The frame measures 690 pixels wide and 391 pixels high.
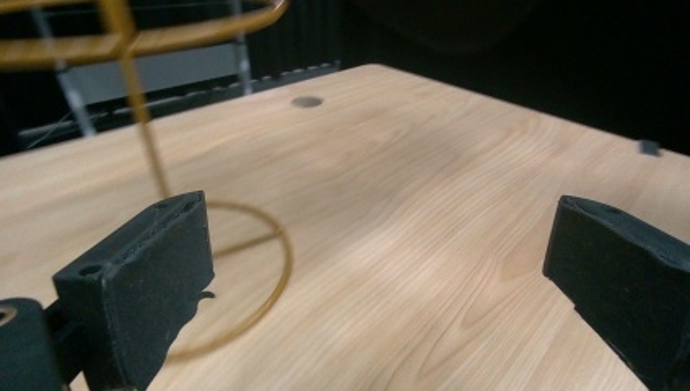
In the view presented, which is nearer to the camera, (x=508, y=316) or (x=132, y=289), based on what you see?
(x=132, y=289)

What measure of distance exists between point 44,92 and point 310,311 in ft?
6.85

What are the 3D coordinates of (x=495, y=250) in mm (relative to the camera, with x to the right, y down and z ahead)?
(128, 46, 300)

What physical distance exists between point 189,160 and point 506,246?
0.35 m

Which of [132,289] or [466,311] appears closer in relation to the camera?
[132,289]

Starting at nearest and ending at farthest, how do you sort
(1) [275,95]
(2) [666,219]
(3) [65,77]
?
(2) [666,219] → (1) [275,95] → (3) [65,77]

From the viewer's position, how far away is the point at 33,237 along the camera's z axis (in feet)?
0.98

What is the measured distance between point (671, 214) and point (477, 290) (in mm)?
245

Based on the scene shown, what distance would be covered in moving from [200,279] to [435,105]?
549 millimetres

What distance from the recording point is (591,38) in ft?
2.10

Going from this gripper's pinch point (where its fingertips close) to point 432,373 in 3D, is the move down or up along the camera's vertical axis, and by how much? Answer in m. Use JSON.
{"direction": "down", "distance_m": 0.099}

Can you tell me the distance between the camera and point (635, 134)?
0.61 metres

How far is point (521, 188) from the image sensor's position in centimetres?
37.9

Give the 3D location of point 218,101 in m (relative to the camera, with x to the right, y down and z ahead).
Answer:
(-0.754, -0.561, 2.101)

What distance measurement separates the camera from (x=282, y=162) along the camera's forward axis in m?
0.41

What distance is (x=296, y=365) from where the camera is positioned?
0.21 m

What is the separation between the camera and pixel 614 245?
0.07m

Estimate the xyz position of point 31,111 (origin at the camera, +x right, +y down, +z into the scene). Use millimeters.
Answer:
(-1497, -402, 1674)

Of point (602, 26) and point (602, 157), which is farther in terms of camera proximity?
point (602, 26)

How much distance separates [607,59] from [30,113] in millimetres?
2239

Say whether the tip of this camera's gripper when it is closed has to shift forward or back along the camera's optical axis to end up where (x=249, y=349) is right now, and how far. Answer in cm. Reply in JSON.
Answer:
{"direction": "forward", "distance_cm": 10.7}

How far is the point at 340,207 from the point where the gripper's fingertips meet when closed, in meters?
0.23

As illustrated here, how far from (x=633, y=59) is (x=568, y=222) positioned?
0.71 metres

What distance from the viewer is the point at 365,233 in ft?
1.02

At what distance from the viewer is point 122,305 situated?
57 mm

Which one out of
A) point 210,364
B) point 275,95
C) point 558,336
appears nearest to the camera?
point 210,364

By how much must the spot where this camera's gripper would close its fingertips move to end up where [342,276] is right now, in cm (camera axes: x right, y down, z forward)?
(-1.2, 5.4, 15.8)
